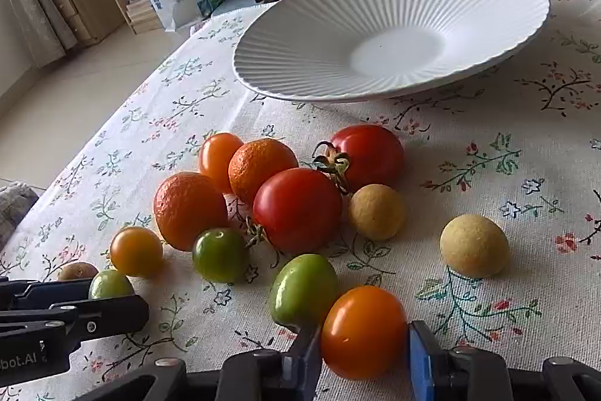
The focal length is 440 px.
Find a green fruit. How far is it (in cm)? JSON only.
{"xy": [303, 287], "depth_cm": 16.6}
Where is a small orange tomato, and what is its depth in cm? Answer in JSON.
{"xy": [364, 332], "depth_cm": 14.8}
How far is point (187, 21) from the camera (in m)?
1.41
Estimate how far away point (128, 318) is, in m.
0.18
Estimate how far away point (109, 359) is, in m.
0.19
